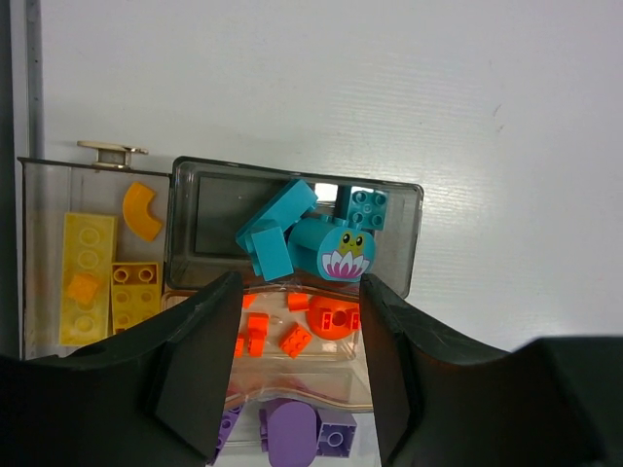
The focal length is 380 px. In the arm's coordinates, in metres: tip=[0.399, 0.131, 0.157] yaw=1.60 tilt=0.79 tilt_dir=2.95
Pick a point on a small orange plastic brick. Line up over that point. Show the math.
Small orange plastic brick: at (295, 341)
Spot straight below the gripper: (274, 249)
Error right in the image ≈ 0.022 m
Error up in the image ≈ -0.083 m
Image right, in the arm's axes = (cos(yaw), sin(yaw)) = (cos(1.60), sin(1.60)) = (-0.029, 1.000)
Image up, in the arm's axes = (-sin(yaw), cos(yaw)) = (-1.000, -0.029)
Move = error right * image right + error up * image up = 0.022 * (-0.029, 1.000) + (-0.083) * (-1.000, -0.029) = (0.082, 0.024) m
Goal = tip + move = (0.399, 0.131) + (0.082, 0.024) = (0.481, 0.155) m
Distance to move = sqrt(0.082^2 + 0.024^2) = 0.085 m
Lined up already (within 0.02 m)? 0.085 >= 0.02, so no
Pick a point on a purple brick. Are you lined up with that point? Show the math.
Purple brick: at (336, 425)
Spot straight below the gripper: (274, 249)
Error right in the image ≈ 0.053 m
Error up in the image ≈ -0.154 m
Image right, in the arm's axes = (cos(yaw), sin(yaw)) = (cos(1.60), sin(1.60)) = (-0.029, 1.000)
Image up, in the arm's axes = (-sin(yaw), cos(yaw)) = (-1.000, -0.029)
Move = error right * image right + error up * image up = 0.053 * (-0.029, 1.000) + (-0.154) * (-1.000, -0.029) = (0.152, 0.057) m
Goal = tip + move = (0.399, 0.131) + (0.152, 0.057) = (0.551, 0.188) m
Distance to move = sqrt(0.152^2 + 0.057^2) = 0.162 m
Lined up (within 0.02 m)? 0.162 >= 0.02, so no
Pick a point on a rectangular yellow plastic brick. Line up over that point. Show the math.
Rectangular yellow plastic brick: at (90, 237)
Spot straight below the gripper: (274, 249)
Error right in the image ≈ -0.122 m
Error up in the image ≈ 0.006 m
Image right, in the arm's axes = (cos(yaw), sin(yaw)) = (cos(1.60), sin(1.60)) = (-0.029, 1.000)
Image up, in the arm's axes = (-sin(yaw), cos(yaw)) = (-1.000, -0.029)
Move = error right * image right + error up * image up = -0.122 * (-0.029, 1.000) + 0.006 * (-1.000, -0.029) = (-0.002, -0.122) m
Goal = tip + move = (0.399, 0.131) + (-0.002, -0.122) = (0.397, 0.009) m
Distance to move = sqrt((-0.002)^2 + (-0.122)^2) = 0.122 m
Lined up already (within 0.02 m)? 0.122 >= 0.02, so no
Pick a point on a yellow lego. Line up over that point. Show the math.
Yellow lego: at (134, 281)
Spot straight below the gripper: (274, 249)
Error right in the image ≈ -0.093 m
Error up in the image ≈ -0.025 m
Image right, in the arm's axes = (cos(yaw), sin(yaw)) = (cos(1.60), sin(1.60)) = (-0.029, 1.000)
Image up, in the arm's axes = (-sin(yaw), cos(yaw)) = (-1.000, -0.029)
Move = error right * image right + error up * image up = -0.093 * (-0.029, 1.000) + (-0.025) * (-1.000, -0.029) = (0.028, -0.092) m
Goal = tip + move = (0.399, 0.131) + (0.028, -0.092) = (0.427, 0.039) m
Distance to move = sqrt(0.028^2 + (-0.092)^2) = 0.096 m
Lined up already (within 0.02 m)? 0.096 >= 0.02, so no
